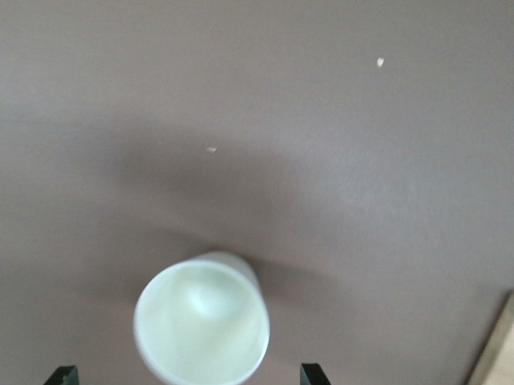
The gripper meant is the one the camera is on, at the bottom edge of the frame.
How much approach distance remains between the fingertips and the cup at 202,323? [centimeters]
I'd say 11.3 cm.
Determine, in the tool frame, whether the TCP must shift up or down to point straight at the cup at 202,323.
Shift down.
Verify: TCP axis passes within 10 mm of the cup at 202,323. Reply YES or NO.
NO.
